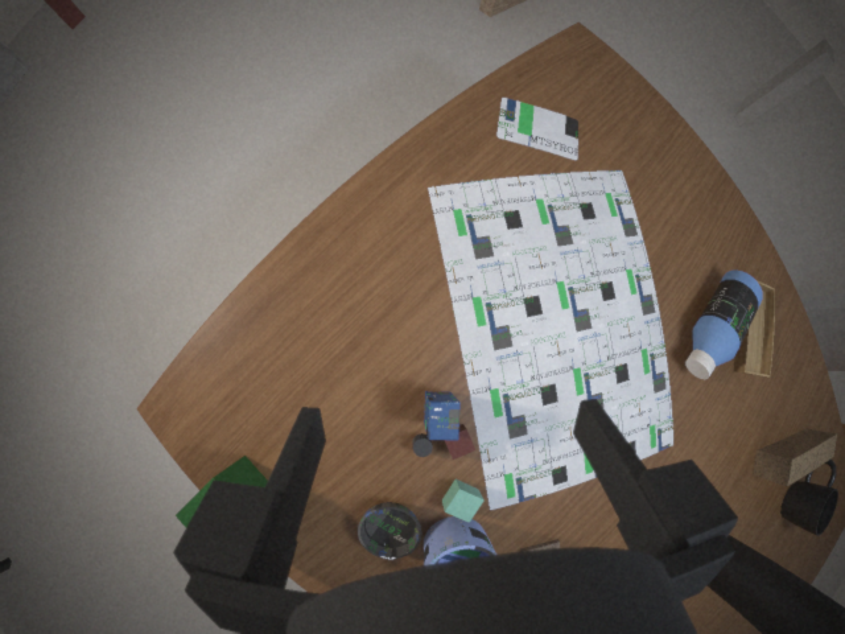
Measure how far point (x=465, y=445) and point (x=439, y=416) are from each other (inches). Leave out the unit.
2
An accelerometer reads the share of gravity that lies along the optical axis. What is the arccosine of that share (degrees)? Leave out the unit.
5
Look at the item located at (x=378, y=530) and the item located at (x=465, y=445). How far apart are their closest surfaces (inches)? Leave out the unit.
2
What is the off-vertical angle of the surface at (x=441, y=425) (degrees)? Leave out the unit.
90
